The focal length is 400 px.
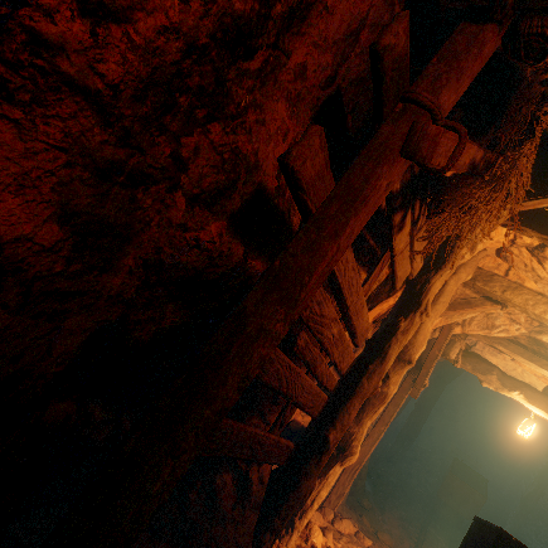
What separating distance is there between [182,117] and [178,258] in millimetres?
664

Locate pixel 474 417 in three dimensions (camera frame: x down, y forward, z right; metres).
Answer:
(6.03, 16.51, 8.43)

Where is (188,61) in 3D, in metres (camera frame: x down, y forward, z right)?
(-0.82, 1.58, -0.33)

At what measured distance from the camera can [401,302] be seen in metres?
4.29

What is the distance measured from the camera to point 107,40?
1.30 m

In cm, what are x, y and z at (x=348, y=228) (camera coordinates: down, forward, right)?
(-22, 199, 37)

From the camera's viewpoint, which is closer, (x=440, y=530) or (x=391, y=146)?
(x=391, y=146)

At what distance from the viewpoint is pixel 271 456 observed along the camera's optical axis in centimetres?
340

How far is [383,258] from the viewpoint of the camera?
11.5 ft

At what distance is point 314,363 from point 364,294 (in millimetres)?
813

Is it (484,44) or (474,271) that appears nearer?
(484,44)

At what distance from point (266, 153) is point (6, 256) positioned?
1274 millimetres

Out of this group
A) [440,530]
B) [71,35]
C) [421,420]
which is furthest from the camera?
[421,420]

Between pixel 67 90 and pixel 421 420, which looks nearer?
pixel 67 90

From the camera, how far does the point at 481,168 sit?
9.29 feet

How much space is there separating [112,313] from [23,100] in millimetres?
1041

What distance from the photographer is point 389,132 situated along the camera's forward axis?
2.08 metres

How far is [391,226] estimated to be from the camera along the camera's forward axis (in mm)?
3064

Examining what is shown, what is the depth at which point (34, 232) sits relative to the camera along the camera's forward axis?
4.76 feet

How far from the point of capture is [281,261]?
6.36ft

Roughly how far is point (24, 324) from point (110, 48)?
41.0 inches

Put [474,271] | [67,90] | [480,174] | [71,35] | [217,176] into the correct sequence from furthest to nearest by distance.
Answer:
[474,271]
[480,174]
[217,176]
[67,90]
[71,35]

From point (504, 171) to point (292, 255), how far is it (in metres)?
2.26
